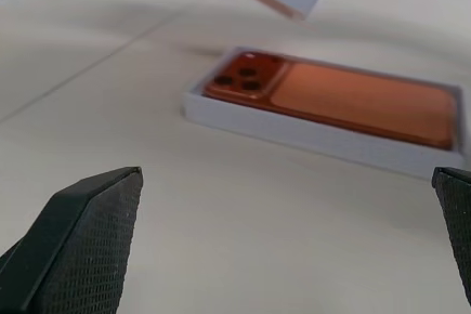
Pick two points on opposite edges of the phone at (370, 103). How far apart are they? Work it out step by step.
Real span ≈ 15.3 cm
Edge pixels: (218, 73), (456, 120)
Apparent span = sqrt((456 - 218)^2 + (120 - 73)^2) = 243 px
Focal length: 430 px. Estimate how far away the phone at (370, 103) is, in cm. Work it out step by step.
Depth = focal length * real span / apparent span = 430 * 15.3 / 243 = 27.1 cm
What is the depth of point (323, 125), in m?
0.25
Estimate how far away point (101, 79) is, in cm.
32.3
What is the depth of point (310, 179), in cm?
23.8
